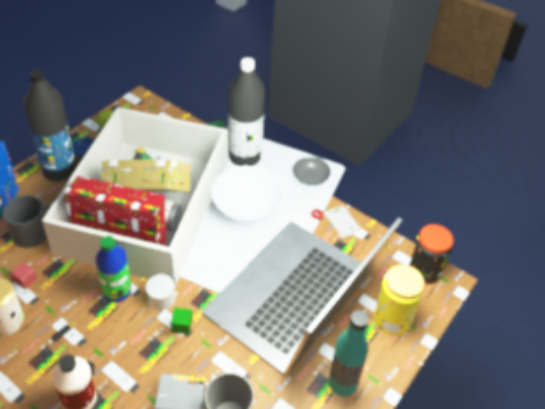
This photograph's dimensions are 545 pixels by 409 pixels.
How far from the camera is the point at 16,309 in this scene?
1326 millimetres

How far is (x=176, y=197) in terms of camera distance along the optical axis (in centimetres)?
162.1

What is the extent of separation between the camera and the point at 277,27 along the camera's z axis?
2.783m

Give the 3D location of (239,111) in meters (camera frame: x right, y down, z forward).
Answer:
(-0.083, -0.228, 1.565)

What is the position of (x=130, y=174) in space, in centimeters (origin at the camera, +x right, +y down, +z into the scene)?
(-32.5, -6.9, 146.1)

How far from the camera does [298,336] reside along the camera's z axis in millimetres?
1374

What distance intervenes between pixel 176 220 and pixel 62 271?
10.99 inches

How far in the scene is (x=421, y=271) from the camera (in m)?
1.462

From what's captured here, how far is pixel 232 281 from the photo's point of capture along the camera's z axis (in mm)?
1454

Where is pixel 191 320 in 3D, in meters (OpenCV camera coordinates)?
(-0.172, 0.241, 1.386)

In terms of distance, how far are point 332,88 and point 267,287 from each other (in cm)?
154.3

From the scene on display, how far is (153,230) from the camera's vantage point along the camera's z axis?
1406mm

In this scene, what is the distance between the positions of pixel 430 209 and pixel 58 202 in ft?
5.985

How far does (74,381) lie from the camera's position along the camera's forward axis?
1180 millimetres

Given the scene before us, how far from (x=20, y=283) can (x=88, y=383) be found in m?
0.332

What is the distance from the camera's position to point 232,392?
1264mm
